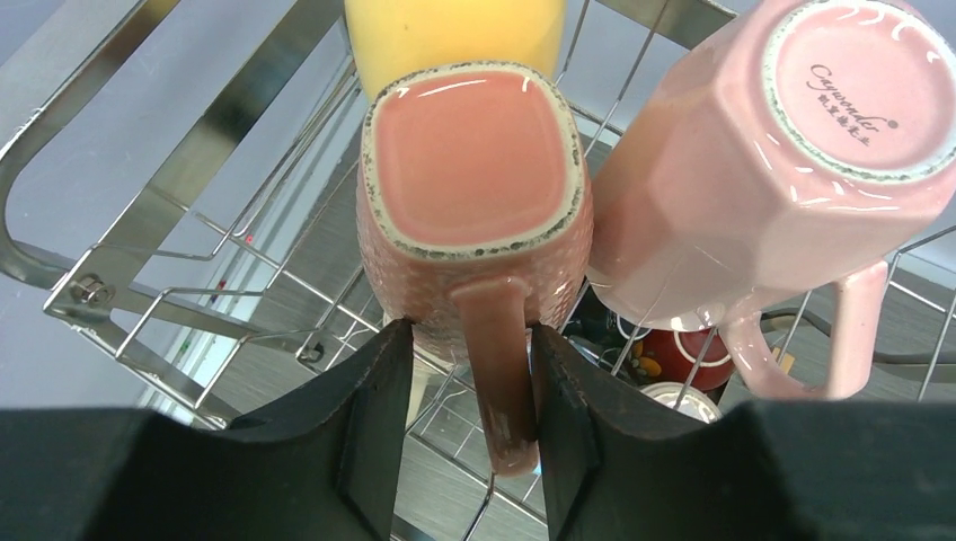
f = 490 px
If a robot used the yellow mug at pixel (x=409, y=34)'s position as its estimate of where the pink mug at pixel (x=778, y=174) is, which way would that estimate be off in the image, left or right?
A) left B) right
A)
If the yellow mug at pixel (x=409, y=34) had been mistakenly moved to exactly where the pink mug at pixel (x=778, y=174) is, which way would it need to go back in the image, right or left?
A) left B) right
A)
